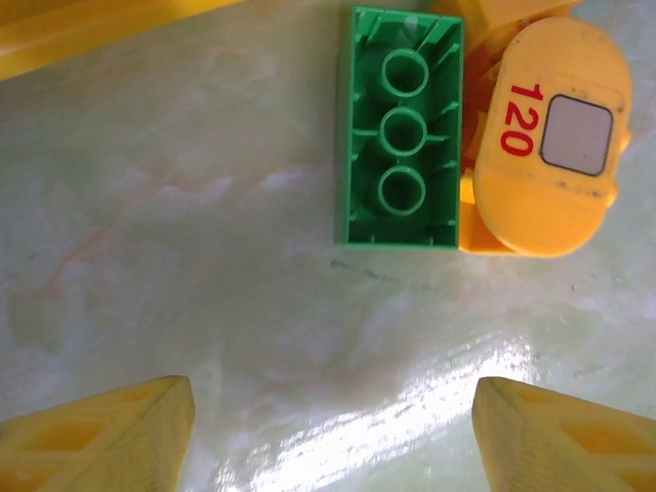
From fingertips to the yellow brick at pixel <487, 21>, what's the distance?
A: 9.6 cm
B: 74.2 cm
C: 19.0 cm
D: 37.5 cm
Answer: A
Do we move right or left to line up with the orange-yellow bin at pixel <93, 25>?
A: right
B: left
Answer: B
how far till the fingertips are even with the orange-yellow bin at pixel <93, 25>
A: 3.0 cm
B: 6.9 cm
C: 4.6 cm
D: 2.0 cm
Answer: A
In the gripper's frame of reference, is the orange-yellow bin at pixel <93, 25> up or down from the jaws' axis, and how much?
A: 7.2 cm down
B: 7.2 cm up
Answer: B
